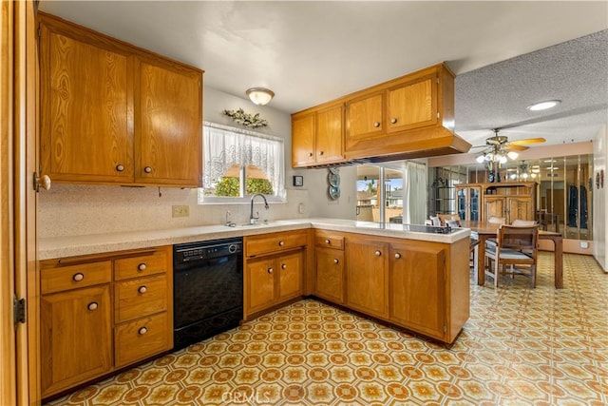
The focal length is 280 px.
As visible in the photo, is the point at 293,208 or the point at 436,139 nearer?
the point at 436,139

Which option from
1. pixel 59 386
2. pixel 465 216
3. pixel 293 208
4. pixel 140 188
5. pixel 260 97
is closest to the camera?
pixel 59 386

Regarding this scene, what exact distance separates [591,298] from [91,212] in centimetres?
531

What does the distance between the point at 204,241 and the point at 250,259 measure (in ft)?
1.68

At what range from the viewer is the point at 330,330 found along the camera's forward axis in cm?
252

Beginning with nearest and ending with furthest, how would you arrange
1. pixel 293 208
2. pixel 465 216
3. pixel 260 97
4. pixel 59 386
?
pixel 59 386 < pixel 260 97 < pixel 293 208 < pixel 465 216

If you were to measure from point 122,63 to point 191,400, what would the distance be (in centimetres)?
235

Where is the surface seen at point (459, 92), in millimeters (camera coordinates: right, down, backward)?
(1830, -1299, -3271)

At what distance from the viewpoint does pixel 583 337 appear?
7.86 feet

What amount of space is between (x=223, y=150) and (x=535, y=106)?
12.9 ft

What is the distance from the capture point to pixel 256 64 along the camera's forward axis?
2.40m

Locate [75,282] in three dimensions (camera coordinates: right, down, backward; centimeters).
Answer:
(-137, 48, -166)

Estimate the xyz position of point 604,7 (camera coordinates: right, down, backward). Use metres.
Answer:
(1.82, -1.18, -1.68)

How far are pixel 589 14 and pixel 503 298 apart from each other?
9.44ft

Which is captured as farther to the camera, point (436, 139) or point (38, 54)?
point (436, 139)

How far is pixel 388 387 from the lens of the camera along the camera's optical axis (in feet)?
5.80

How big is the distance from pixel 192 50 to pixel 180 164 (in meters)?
0.91

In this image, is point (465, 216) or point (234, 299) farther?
point (465, 216)

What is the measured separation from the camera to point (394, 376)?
1.88m

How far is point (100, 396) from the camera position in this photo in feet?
5.56

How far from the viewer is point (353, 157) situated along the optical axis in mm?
3025

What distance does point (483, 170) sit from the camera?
7.14 metres

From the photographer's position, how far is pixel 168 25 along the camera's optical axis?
1886mm
